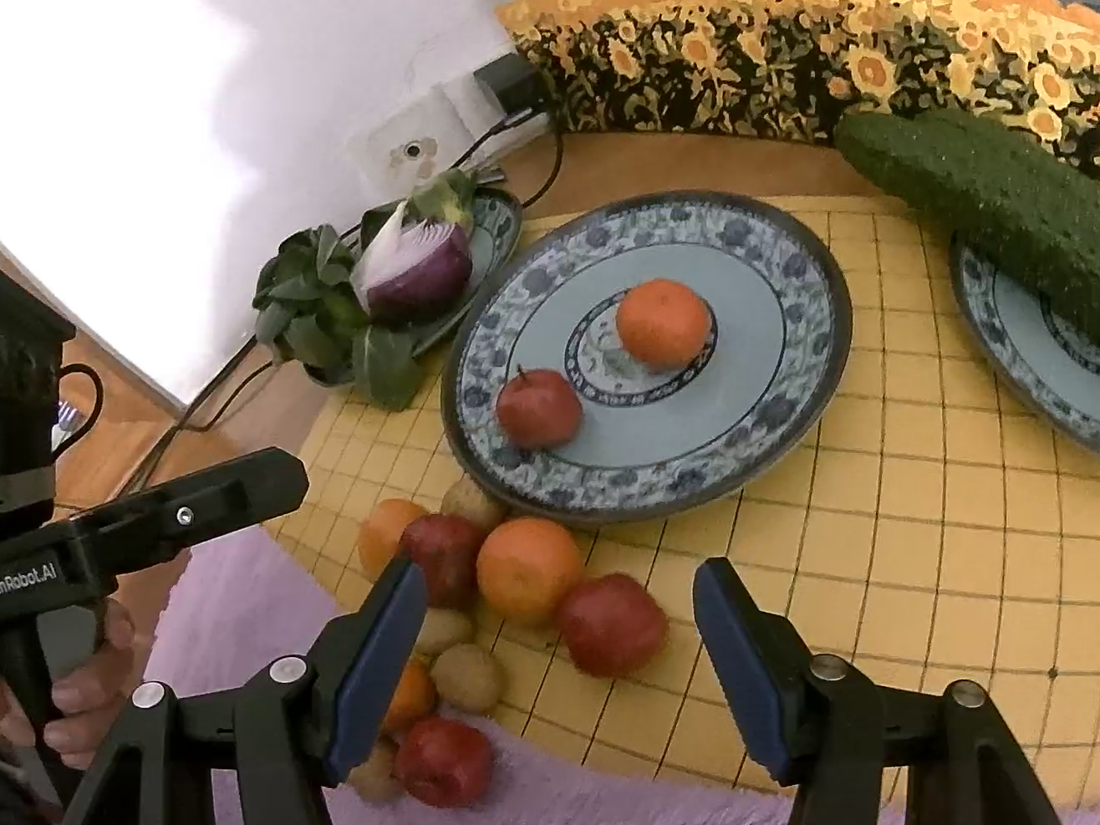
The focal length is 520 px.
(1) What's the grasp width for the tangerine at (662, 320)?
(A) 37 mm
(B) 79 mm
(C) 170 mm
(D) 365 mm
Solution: A
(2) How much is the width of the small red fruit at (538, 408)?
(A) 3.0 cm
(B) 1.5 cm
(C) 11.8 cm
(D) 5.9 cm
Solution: A
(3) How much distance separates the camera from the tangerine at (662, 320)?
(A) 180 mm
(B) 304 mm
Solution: A
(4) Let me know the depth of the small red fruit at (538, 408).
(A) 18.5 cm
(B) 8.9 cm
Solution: A
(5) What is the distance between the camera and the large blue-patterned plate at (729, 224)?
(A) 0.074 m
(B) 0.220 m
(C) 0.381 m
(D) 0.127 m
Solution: B
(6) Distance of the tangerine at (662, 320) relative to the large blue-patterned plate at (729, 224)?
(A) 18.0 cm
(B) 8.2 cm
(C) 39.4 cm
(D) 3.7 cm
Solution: B
